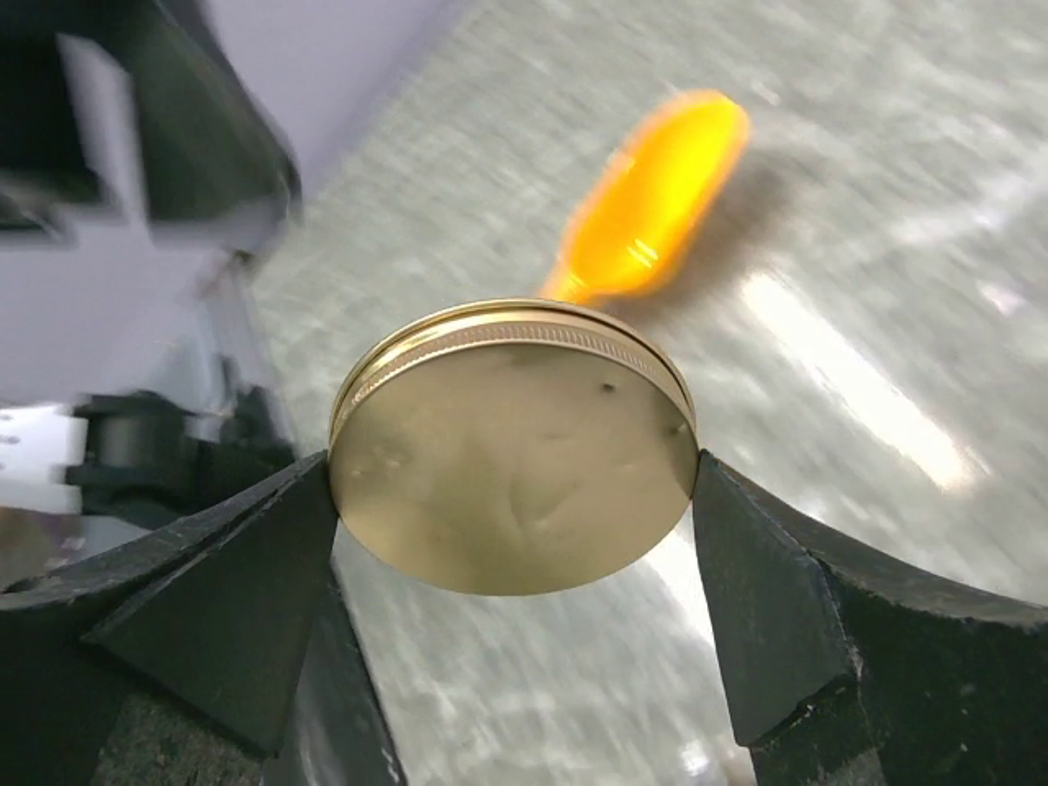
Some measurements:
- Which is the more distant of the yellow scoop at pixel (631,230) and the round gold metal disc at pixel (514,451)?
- the yellow scoop
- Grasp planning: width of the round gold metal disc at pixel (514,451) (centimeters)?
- about 7.5 centimetres
